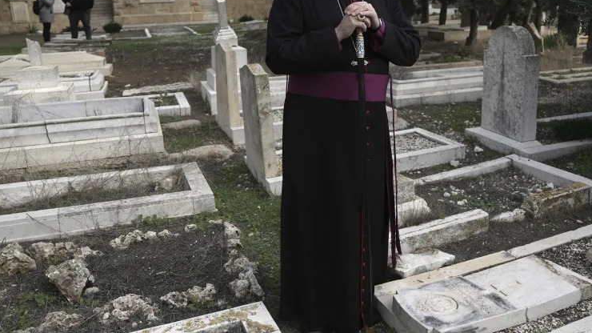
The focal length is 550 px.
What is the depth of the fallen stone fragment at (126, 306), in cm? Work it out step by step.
Endpoints: (94, 310), (156, 307)
Real size: about 36.7 cm
Apparent size = sqrt((156 - 94)^2 + (310 - 307)^2) = 62 px
Depth = focal length * real size / apparent size = 550 * 36.7 / 62 = 325.6 cm
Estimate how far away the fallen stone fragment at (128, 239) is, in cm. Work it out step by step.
Endpoints: (111, 247), (142, 232)
Real size: about 26.5 cm
Apparent size = sqrt((142 - 111)^2 + (247 - 232)^2) = 34 px
Depth = focal length * real size / apparent size = 550 * 26.5 / 34 = 428.7 cm
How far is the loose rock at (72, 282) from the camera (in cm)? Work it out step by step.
Endpoints: (49, 266), (80, 297)
Real size: about 27.4 cm
Apparent size = sqrt((80 - 49)^2 + (297 - 266)^2) = 44 px
Depth = focal length * real size / apparent size = 550 * 27.4 / 44 = 342.5 cm
